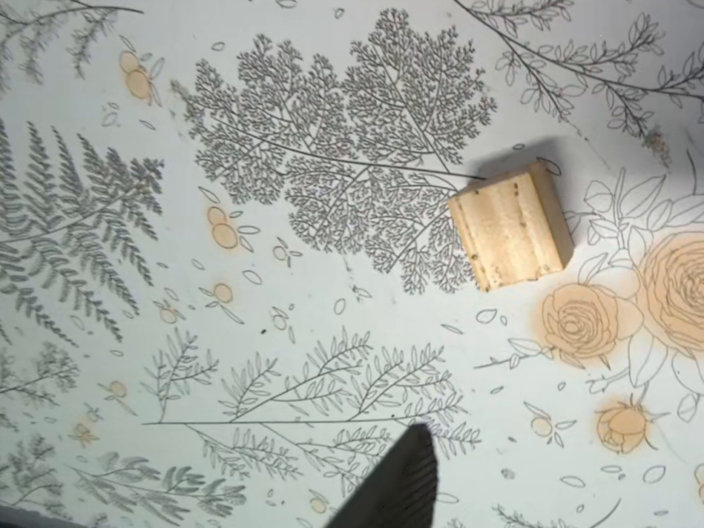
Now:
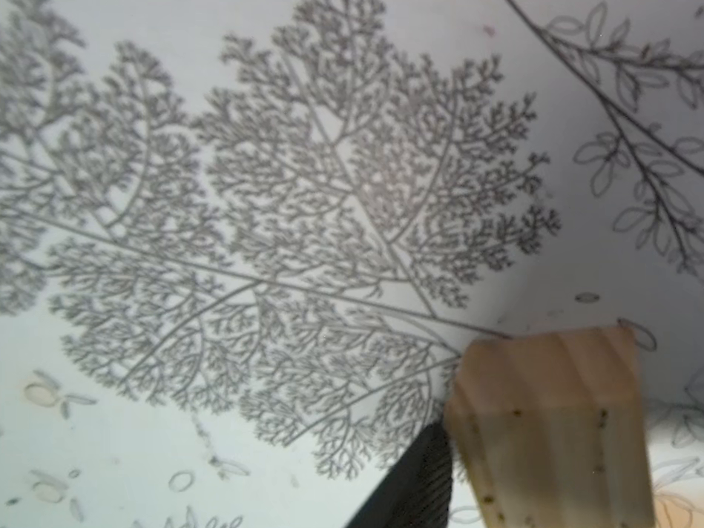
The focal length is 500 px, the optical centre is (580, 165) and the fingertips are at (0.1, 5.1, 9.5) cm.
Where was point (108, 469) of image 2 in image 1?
[306, 301]
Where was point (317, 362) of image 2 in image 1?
[398, 211]
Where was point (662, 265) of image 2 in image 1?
[550, 119]
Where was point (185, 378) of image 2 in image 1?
[340, 232]
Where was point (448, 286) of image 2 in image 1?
[452, 152]
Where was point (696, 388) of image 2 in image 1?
[590, 199]
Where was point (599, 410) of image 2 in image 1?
[513, 184]
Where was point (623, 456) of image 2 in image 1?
[532, 214]
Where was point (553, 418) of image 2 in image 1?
[493, 193]
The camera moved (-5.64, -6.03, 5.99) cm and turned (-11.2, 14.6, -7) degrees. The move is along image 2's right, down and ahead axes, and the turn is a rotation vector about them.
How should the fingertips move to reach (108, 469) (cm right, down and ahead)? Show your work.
Match in image 1: (306, 301)
Lens distortion: small
Without the rotation = (306, 301) rotated by (11.2, -14.6, 7) degrees = (109, 168)
Parallax in y = 168 - 469 = -301 px
Pixels from centre = 168 - 165 = 3 px
Depth = (focal length * move down - pixels from centre * move ahead) / parallax = (500 * (-6.03) - 3 * 5.99) / (-301) = (-3015 - 17.97) / (-301) = -3032.97 / (-301) = 10.1 cm
Right of the camera ~ -9.6 cm
Down from the camera ~ 5.7 cm
Offset = (right, down, depth) - fingertips = (-9.6, 5.7, 10.1) - (0.1, 5.1, 9.5) = (-9.7, 0.6, 0.6) cm
Is that point where the fingertips would close? no
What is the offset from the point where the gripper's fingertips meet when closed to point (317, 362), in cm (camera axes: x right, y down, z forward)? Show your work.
Match in image 1: (398, 211)
Lens distortion: small
Without the rotation = (398, 211) rotated by (11.2, -14.6, 7) degrees = (235, 78)
Parallax in y = 78 - 362 = -284 px
Pixels from centre = 78 - 165 = -87 px
Depth = (focal length * move down - pixels from centre * move ahead) / parallax = (500 * (-6.03) - (-87) * 5.99) / (-284) = (-3015 - (-521.13)) / (-284) = -2493.87 / (-284) = 8.8 cm
Right of the camera ~ -4.6 cm
Down from the camera ~ 3.2 cm
Offset = (right, down, depth) - fingertips = (-4.6, 3.2, 8.8) - (0.1, 5.1, 9.5) = (-4.7, -1.9, -0.7) cm
Is that point where the fingertips would close? no
